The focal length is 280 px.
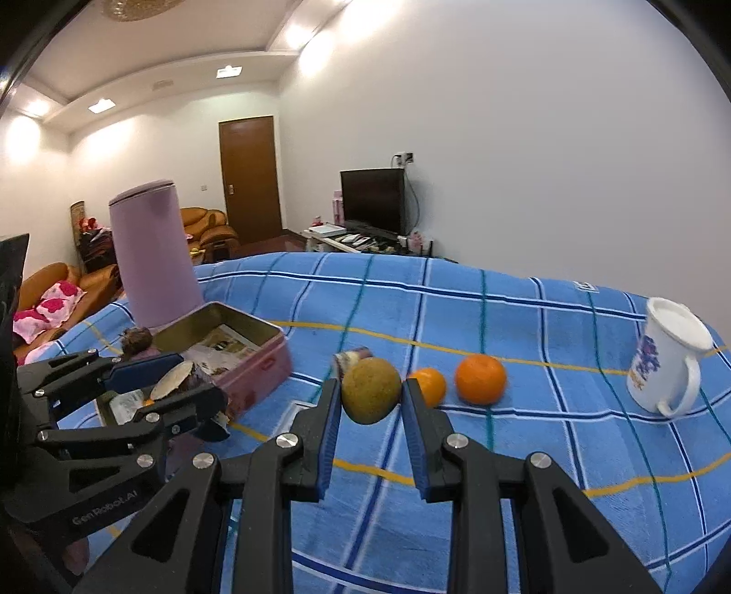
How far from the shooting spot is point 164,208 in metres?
0.303

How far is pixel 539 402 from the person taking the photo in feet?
0.699

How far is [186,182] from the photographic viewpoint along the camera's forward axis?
10.283 feet

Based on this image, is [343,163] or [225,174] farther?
[225,174]

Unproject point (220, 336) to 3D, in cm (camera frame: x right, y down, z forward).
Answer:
(-19.0, 2.8, 32.5)

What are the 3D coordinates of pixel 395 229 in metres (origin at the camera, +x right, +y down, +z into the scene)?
(0.179, -0.555, 1.762)

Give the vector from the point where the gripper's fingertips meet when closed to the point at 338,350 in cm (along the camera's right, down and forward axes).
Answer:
(-3.3, 0.2, 17.0)

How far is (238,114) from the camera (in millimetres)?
3136

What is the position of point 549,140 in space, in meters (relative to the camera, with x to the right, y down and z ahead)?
(0.787, -0.755, 0.855)

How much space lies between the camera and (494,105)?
3.260 ft

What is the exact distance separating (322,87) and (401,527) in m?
3.270

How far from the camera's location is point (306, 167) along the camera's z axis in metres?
2.998

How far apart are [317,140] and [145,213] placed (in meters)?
2.911

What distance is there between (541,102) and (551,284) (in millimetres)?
1152

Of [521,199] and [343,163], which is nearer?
[521,199]

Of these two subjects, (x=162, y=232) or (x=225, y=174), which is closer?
(x=162, y=232)

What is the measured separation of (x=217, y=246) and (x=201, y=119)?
2.200 m

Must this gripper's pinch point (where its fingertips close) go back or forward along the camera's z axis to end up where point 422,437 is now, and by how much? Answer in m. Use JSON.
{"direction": "back", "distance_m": 0.047}

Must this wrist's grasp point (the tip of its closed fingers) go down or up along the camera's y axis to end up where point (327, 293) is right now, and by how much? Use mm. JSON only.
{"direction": "up", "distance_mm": 64}

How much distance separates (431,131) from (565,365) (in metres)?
1.626

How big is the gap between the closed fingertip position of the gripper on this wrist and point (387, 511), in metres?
0.090

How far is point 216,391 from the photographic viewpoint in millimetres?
135

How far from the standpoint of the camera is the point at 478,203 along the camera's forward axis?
51.80 inches

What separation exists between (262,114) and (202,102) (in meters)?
1.017

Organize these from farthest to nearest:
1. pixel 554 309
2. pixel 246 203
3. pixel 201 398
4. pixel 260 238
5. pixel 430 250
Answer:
pixel 260 238 > pixel 246 203 > pixel 430 250 > pixel 554 309 > pixel 201 398

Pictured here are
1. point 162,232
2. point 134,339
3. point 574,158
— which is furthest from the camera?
point 574,158

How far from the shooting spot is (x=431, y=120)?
1351 mm
